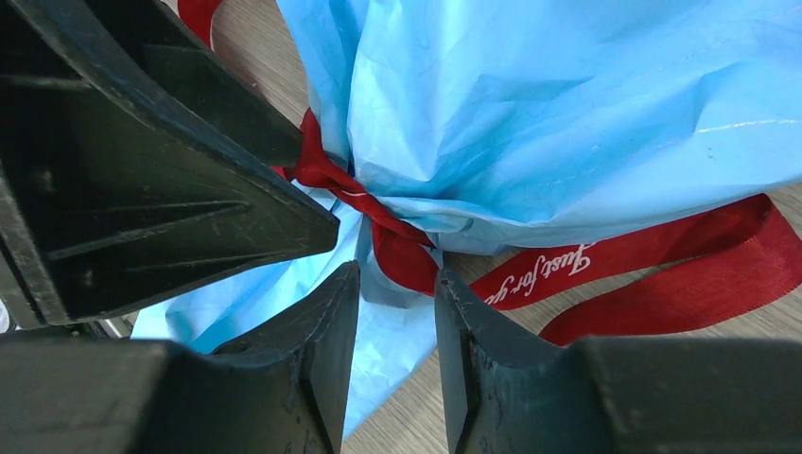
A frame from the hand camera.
To reach the red ribbon at pixel [733, 245], which vertical direction in the picture must the blue paper at pixel [541, 122] travel? down
Would you say the gripper sits to the left of the blue paper at pixel [541, 122]? Return a boolean. true
Which side is the red ribbon at pixel [733, 245] on compared to the blue paper at pixel [541, 122] in the image, right or left? right
moving the gripper 0.052 metres forward: do the fingertips end up past the blue paper at pixel [541, 122]? Return a boolean. true
